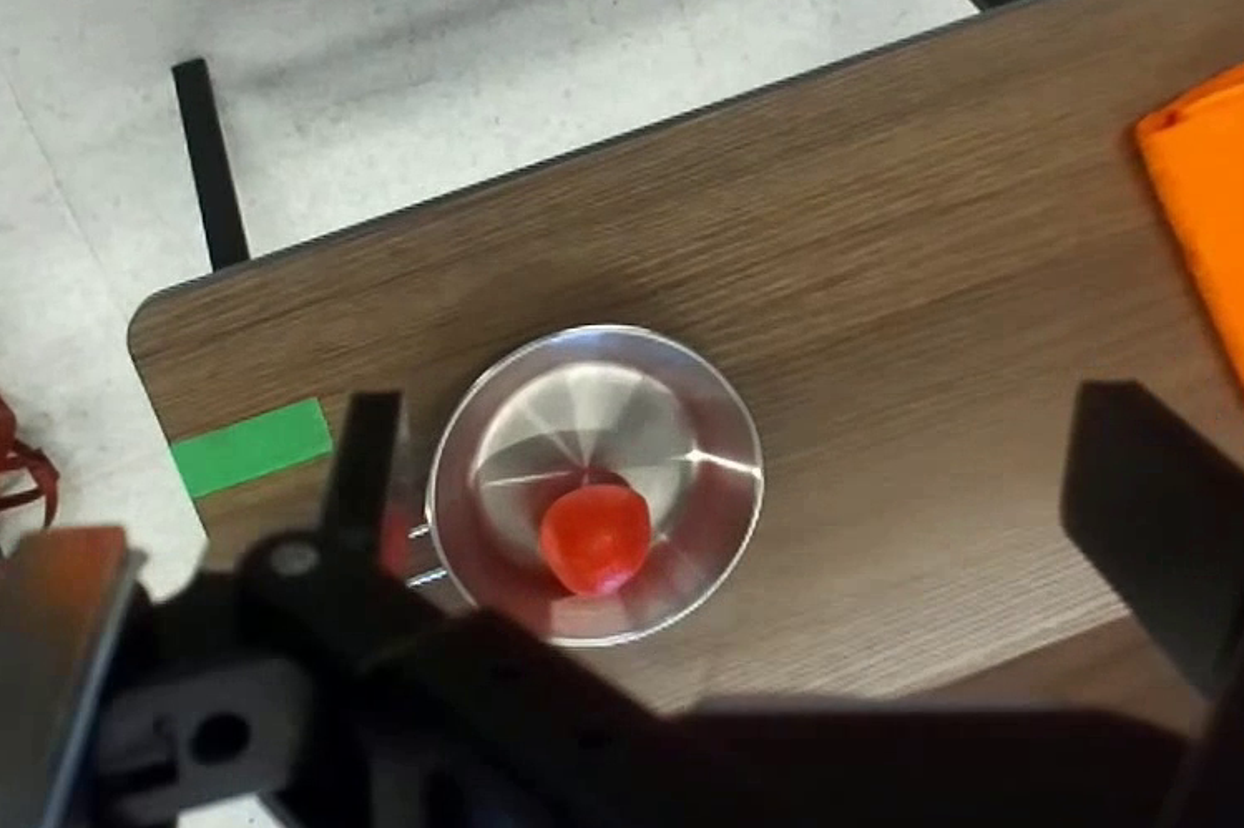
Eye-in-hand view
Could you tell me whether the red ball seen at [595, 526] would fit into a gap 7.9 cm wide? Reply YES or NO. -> YES.
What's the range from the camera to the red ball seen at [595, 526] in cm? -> It's 51.1 cm away.
